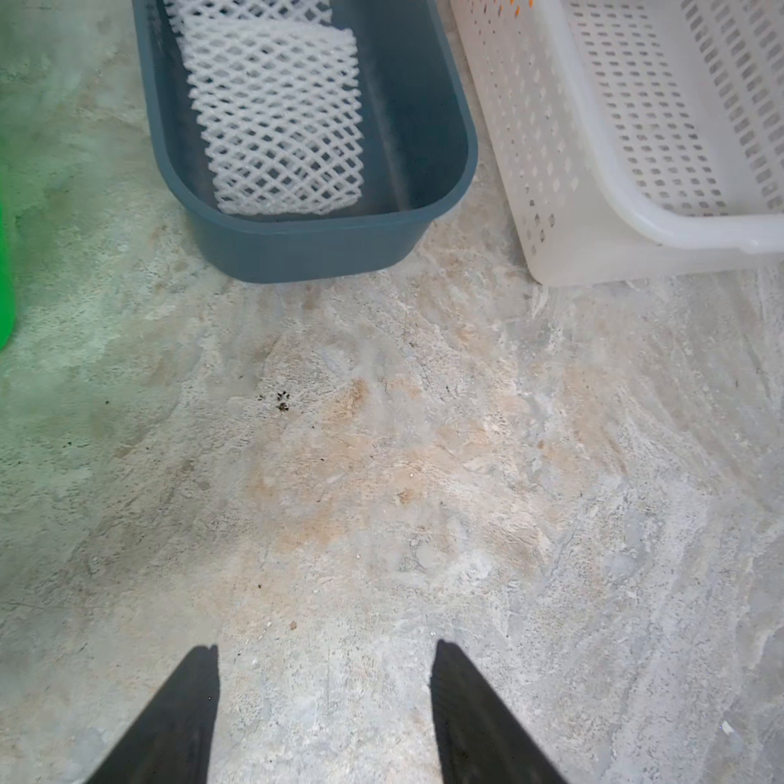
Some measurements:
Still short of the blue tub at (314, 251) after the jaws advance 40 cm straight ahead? no
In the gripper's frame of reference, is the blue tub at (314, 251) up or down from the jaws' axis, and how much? up: 5.3 cm
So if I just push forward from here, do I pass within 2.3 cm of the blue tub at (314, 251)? no
